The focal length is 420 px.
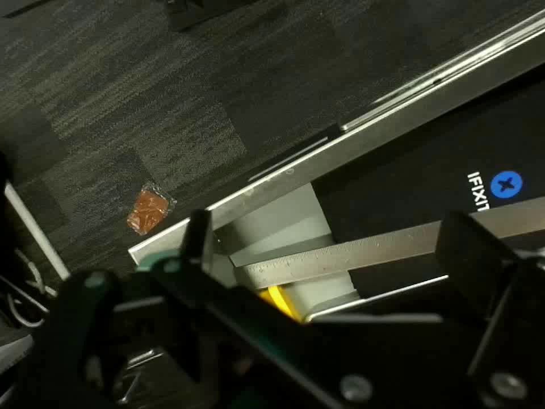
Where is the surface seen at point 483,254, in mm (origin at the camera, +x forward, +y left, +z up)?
(135, -66, -16)

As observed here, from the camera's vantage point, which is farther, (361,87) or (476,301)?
(361,87)

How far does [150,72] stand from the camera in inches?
44.13

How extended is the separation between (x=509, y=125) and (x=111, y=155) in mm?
1102

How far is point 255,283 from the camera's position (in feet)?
1.198

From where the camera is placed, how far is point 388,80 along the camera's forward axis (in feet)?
3.488

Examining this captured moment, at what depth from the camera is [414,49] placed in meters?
1.040

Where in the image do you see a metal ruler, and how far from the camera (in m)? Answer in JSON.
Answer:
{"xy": [351, 255], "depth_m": 0.344}

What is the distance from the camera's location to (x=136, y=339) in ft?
0.367

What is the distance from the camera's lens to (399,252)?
337 mm

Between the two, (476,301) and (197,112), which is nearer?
(476,301)

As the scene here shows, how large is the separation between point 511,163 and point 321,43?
2.761 feet

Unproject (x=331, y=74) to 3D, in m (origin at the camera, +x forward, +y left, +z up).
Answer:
(1.072, -0.150, 0.332)

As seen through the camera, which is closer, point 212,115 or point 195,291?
point 195,291

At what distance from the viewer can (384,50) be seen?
104.6cm

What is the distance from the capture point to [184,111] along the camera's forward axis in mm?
1137

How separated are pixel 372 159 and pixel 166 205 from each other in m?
0.983
